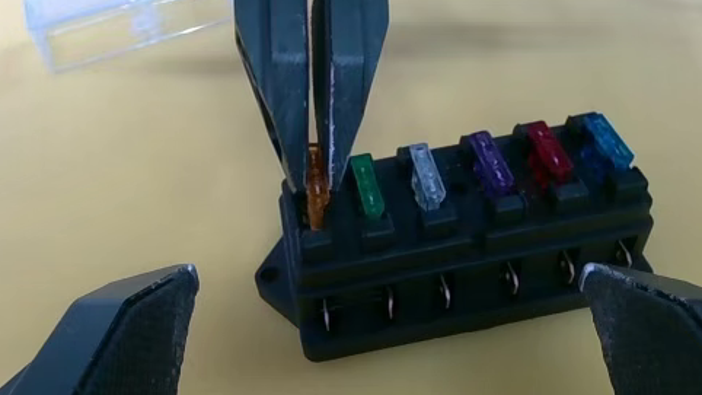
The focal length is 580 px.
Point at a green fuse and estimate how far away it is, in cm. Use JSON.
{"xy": [367, 187], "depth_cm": 14.5}
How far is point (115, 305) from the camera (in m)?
0.076
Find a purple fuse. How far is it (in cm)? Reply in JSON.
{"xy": [491, 163], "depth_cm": 14.8}
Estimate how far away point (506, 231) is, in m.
0.144
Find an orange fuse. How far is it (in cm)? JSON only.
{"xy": [316, 197], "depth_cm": 14.0}
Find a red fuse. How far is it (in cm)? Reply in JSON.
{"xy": [546, 150], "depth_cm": 14.9}
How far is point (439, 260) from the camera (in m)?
0.145
